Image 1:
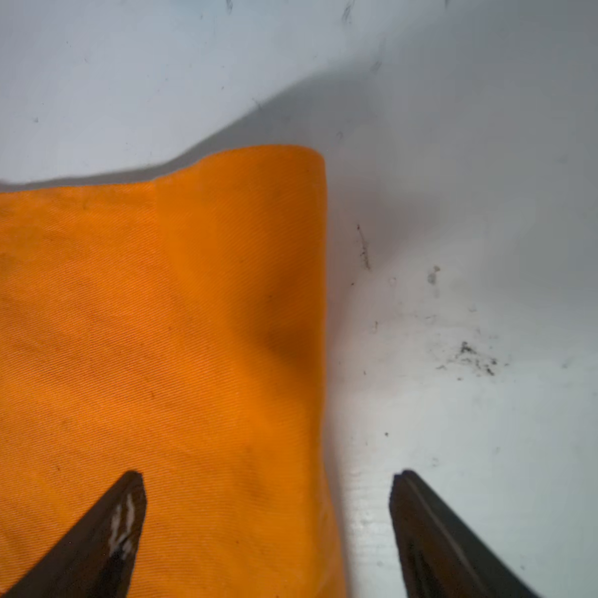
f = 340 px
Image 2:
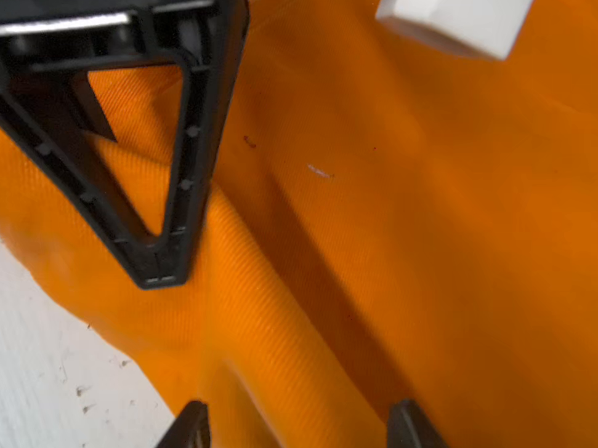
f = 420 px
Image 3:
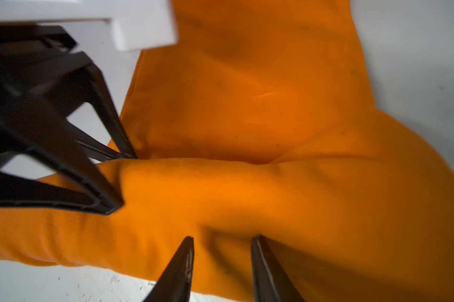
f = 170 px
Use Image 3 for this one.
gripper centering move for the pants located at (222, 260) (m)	0.000 right, 0.012 down
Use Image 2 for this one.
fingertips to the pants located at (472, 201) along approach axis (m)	0.127
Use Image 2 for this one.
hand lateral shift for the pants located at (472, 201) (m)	0.090 right
